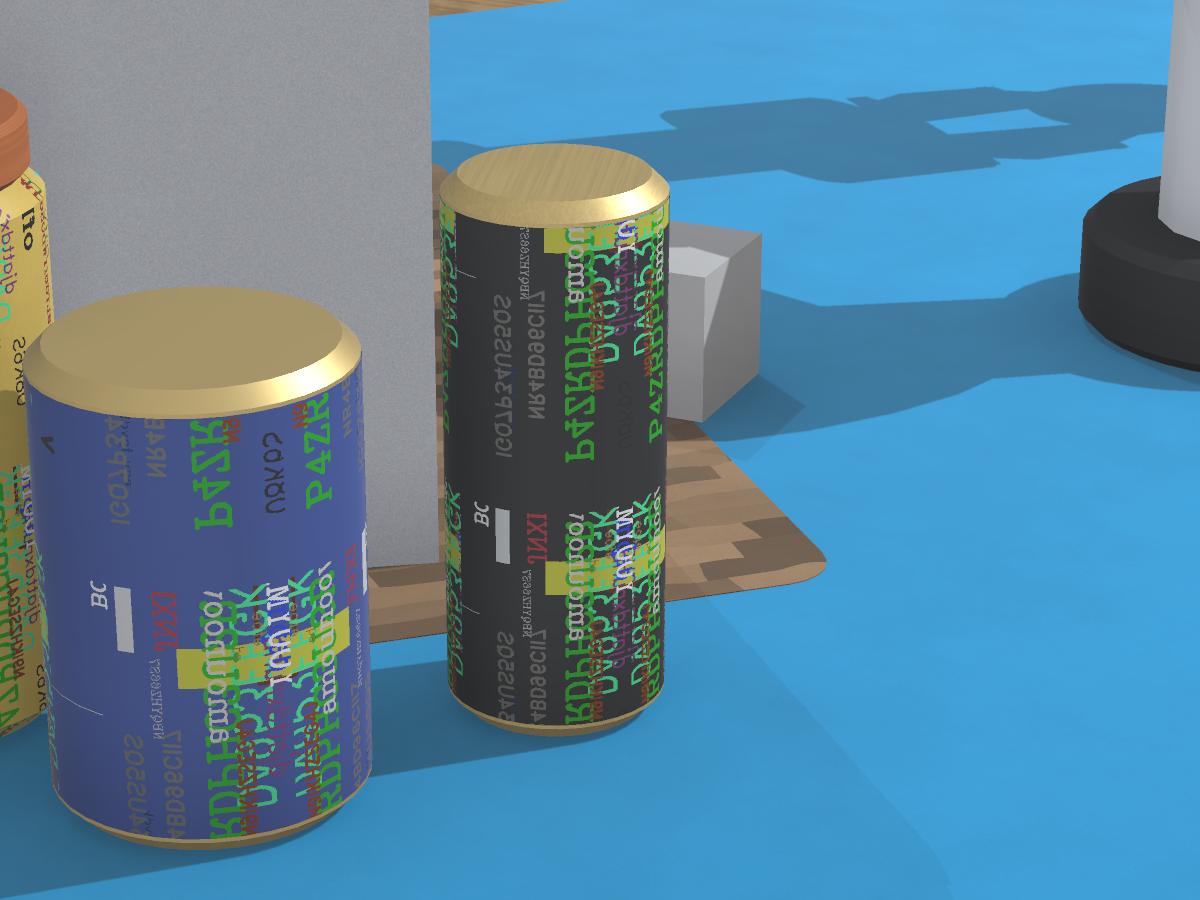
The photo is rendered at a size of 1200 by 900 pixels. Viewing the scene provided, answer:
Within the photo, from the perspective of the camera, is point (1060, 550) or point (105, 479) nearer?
point (105, 479)

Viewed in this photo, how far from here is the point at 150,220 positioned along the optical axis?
2.609ft

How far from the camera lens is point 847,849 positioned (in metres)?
0.702

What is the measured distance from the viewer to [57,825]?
711mm

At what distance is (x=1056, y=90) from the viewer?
1.280 metres

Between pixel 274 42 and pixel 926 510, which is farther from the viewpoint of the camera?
pixel 926 510

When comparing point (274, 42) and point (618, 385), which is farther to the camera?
point (274, 42)

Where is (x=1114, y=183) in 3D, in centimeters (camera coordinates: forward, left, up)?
(116.3, -19.0, 9.9)

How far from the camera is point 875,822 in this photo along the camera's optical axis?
0.713 meters

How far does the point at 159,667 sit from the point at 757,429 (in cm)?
29.7

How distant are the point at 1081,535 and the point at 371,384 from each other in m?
0.201

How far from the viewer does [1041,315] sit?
1.029 m

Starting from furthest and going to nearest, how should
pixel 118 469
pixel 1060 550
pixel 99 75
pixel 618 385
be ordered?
pixel 1060 550
pixel 99 75
pixel 618 385
pixel 118 469

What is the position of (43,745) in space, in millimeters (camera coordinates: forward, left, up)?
(747, 132, -70)

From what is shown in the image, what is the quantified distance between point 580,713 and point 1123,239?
12.80 inches

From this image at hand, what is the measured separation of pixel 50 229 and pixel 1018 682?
0.878ft

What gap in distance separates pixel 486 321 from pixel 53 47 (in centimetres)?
14.3

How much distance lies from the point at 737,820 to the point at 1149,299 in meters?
0.328

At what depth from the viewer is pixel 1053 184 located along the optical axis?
116.1cm

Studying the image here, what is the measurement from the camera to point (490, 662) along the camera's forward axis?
2.446 ft

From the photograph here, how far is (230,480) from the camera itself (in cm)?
66.5

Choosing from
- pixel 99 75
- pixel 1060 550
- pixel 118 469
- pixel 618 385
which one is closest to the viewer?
pixel 118 469

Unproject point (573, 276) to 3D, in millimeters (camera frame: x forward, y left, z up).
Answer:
(704, 6, 39)
